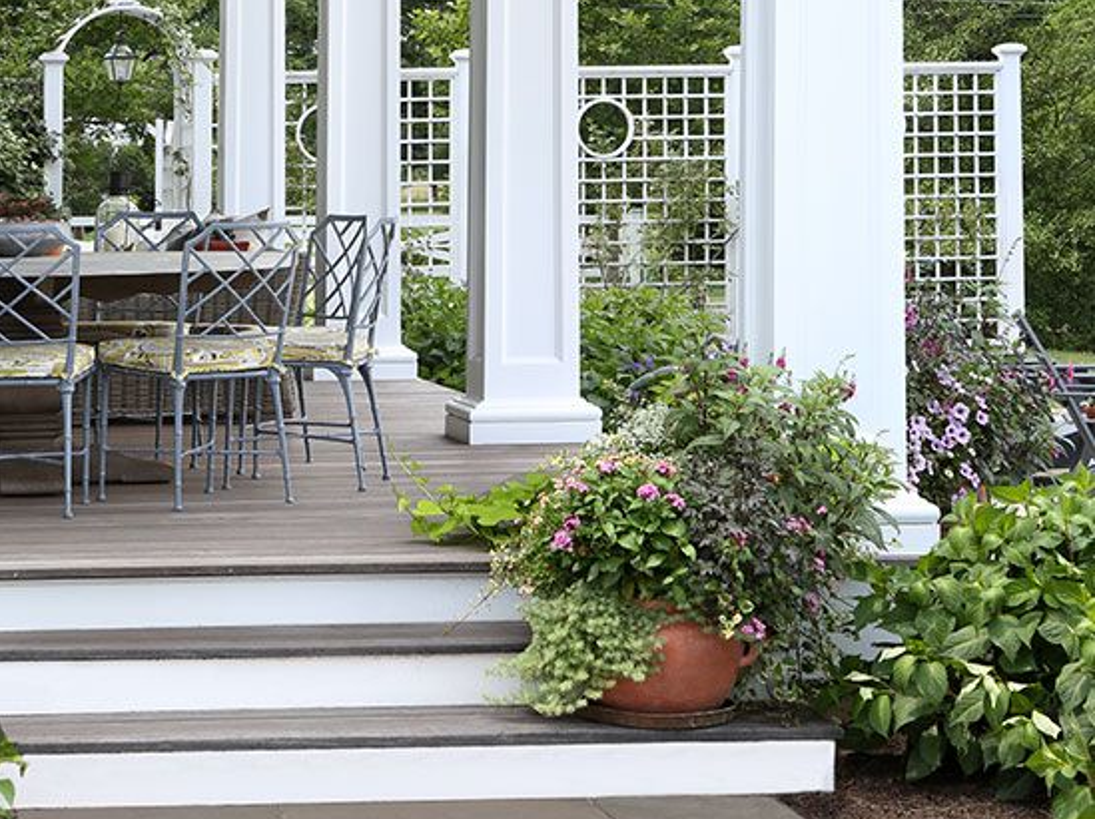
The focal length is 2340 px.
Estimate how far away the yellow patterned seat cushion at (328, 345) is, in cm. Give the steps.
Opposite edges: (283, 346), (373, 347)
True size: about 31.0 cm
Apparent size = sqrt((373 - 283)^2 + (347 - 346)^2) = 90 px
Depth = focal length * true size / apparent size = 2340 * 31.0 / 90 = 806.0 cm
